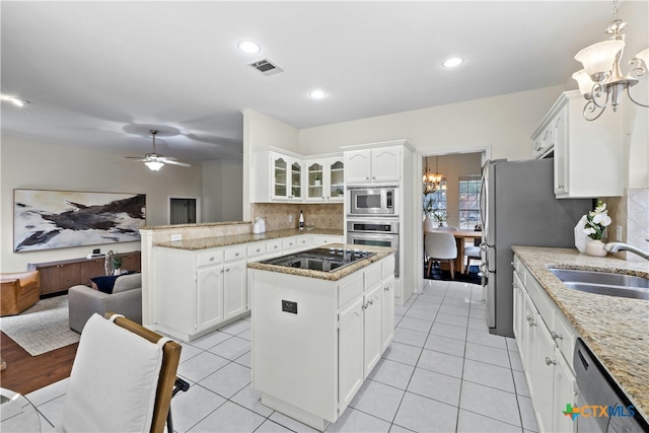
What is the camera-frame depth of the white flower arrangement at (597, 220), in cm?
219.9
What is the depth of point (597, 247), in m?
2.16
